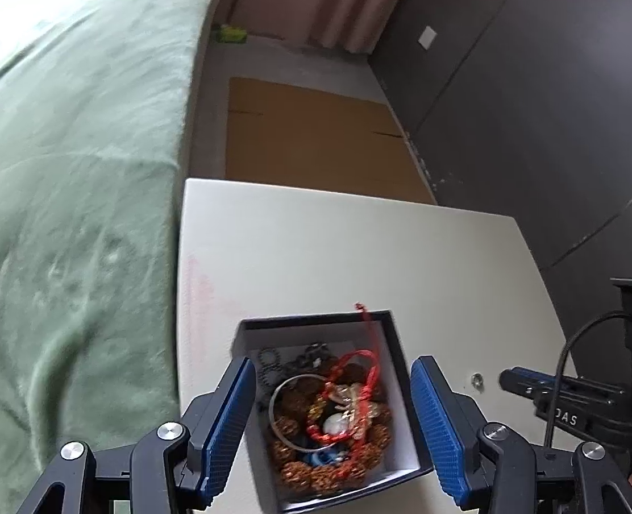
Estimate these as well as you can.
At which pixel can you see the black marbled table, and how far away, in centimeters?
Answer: Can't see any black marbled table.
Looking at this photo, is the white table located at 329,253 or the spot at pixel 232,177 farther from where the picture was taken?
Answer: spot at pixel 232,177
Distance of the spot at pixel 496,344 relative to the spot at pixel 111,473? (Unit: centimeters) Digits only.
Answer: 35.7
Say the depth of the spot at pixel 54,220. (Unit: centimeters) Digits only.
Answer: 24.2
